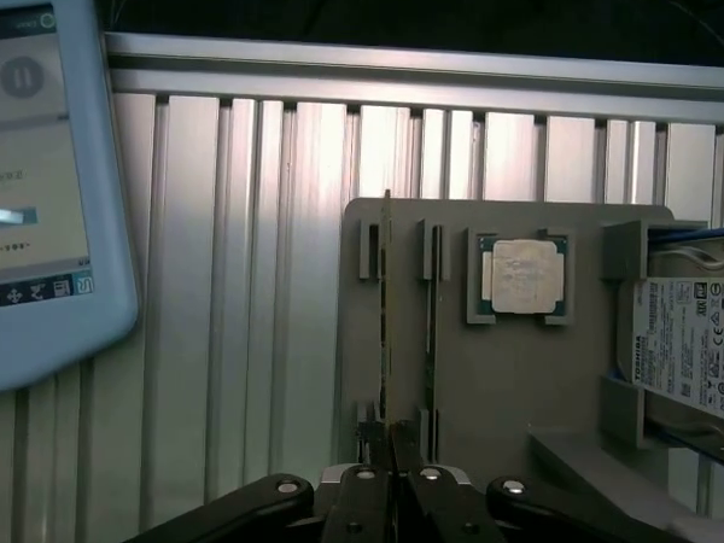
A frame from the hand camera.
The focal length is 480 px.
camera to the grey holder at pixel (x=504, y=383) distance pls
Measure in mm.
292 mm
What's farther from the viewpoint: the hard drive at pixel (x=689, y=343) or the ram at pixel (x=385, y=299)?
The ram
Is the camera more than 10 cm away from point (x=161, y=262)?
Yes
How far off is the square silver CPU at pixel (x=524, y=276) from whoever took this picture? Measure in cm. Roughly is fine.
28 cm
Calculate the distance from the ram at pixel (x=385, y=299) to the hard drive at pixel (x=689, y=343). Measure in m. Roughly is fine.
0.16 m
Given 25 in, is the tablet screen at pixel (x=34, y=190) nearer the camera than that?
Yes
